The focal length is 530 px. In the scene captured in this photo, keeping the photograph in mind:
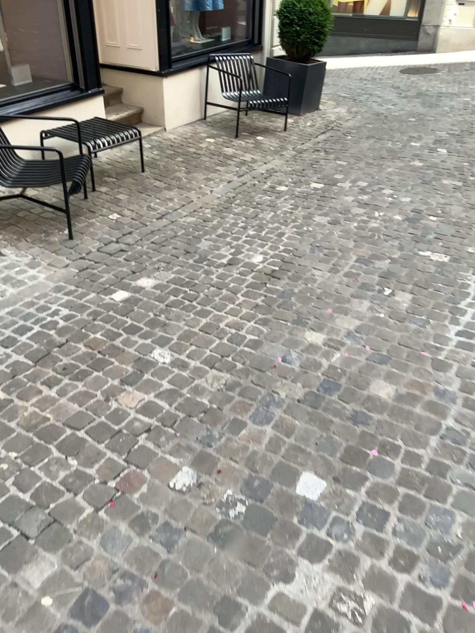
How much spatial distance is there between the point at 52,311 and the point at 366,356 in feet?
5.35

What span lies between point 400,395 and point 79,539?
1.34m

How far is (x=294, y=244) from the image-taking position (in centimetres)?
352

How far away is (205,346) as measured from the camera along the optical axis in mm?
2525

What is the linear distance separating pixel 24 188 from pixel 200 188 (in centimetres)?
139

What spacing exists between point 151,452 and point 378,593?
89cm

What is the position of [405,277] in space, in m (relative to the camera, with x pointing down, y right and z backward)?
(-0.19, 0.99, -3.11)

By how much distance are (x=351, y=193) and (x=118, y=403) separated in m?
2.98

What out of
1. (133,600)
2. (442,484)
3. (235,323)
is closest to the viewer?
(133,600)

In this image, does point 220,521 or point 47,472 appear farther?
point 47,472

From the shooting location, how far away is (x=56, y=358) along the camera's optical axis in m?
2.44

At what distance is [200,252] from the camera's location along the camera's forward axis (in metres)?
3.43

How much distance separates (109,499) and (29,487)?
0.29 meters

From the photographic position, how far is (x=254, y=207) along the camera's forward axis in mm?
4121

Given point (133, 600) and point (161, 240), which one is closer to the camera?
point (133, 600)

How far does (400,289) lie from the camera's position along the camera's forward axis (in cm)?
298

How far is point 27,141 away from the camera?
4117 mm

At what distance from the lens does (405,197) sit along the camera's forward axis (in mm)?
4305

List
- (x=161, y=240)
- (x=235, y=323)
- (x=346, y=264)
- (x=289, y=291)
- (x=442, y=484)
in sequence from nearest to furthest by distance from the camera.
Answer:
(x=442, y=484)
(x=235, y=323)
(x=289, y=291)
(x=346, y=264)
(x=161, y=240)

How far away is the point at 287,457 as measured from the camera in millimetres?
1922

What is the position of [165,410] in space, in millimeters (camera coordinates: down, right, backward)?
(409, -287, -2146)

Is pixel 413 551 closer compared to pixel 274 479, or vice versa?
pixel 413 551

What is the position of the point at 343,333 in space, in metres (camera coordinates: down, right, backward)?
(0.12, 0.53, -2.60)
